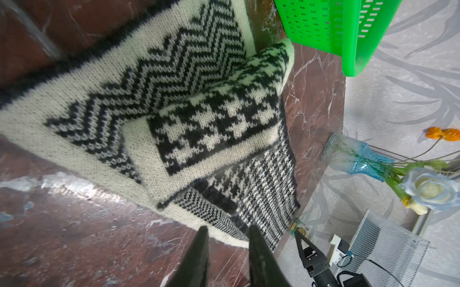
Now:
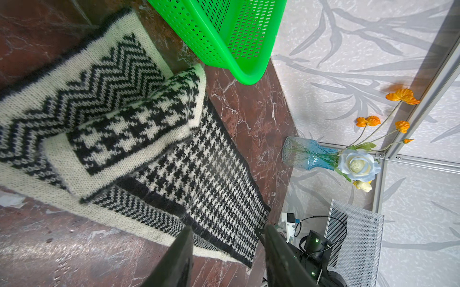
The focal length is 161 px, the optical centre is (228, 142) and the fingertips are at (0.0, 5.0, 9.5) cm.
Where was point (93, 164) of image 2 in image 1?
[173, 163]
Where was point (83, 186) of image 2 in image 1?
[161, 188]
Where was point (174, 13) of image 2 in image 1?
out of view
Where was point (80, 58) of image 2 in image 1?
[168, 16]
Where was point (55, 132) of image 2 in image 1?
[130, 113]
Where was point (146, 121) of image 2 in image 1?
[235, 114]
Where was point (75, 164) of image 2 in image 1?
[156, 161]
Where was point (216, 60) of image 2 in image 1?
[315, 37]
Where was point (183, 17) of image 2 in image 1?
out of view
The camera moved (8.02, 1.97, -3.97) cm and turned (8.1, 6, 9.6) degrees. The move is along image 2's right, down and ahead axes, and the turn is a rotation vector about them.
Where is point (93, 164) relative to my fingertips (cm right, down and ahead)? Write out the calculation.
Match in image 1: (173, 163)
Lens distortion: small
With the camera's turn undone = (173, 163) rotated by (-8.1, -6, -9.6) degrees = (158, 199)
Shift in x = 158 - 93 = 65 px
Pixels from centre = 158 - 228 = -70 px
Depth = (focal length * move right - pixels from centre * move ahead) / shift = (161 * 8.02 - (-70) * (-3.97)) / 65 = (1291.22 - 277.9) / 65 = 1013.32 / 65 = 15.6 cm
Right of the camera: about -13.2 cm
Down from the camera: about 2.0 cm
Offset = (right, down, depth) - fingertips = (-13.2, 2.0, 15.6) - (0.0, 5.0, 9.5) = (-13.2, -3.0, 6.1) cm
If I closed now, would that point be between the fingertips? no
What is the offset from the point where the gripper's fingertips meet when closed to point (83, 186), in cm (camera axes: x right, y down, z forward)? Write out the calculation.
Match in image 1: (161, 188)
Lens distortion: small
With the camera's turn undone = (161, 188) rotated by (-8.1, -6, -9.6) degrees = (147, 230)
Shift in x = 147 - 83 = 64 px
Pixels from centre = 147 - 228 = -81 px
Depth = (focal length * move right - pixels from centre * move ahead) / shift = (161 * 8.02 - (-81) * (-3.97)) / 64 = (1291.22 - 321.57) / 64 = 969.65 / 64 = 15.2 cm
Right of the camera: about -13.8 cm
Down from the camera: about 3.8 cm
Offset = (right, down, depth) - fingertips = (-13.8, 3.8, 15.2) - (0.0, 5.0, 9.5) = (-13.8, -1.2, 5.7) cm
If I closed now, would that point be between the fingertips? no
